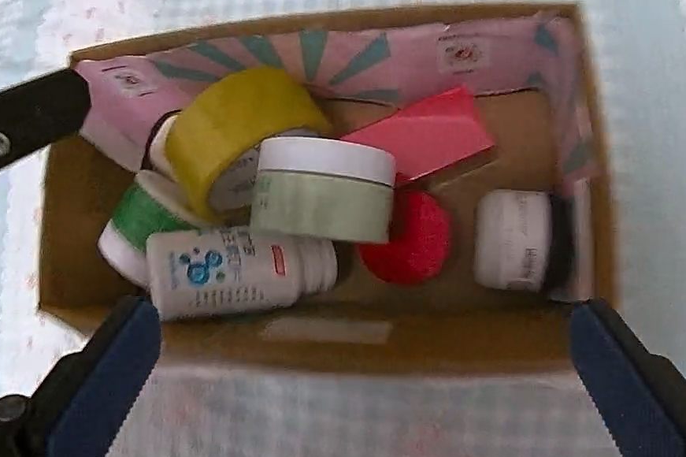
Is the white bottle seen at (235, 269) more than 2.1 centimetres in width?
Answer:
yes
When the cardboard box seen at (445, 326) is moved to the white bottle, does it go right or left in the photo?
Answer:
left
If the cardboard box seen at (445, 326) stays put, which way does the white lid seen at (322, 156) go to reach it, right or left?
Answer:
right
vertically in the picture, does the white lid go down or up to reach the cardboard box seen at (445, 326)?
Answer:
down
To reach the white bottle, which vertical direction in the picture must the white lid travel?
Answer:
down
